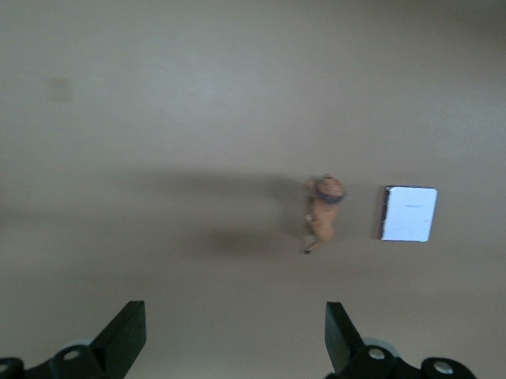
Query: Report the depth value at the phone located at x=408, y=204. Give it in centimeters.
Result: That's 45.6 centimeters.
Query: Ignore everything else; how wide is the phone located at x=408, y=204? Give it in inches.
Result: Probably around 3.2 inches.
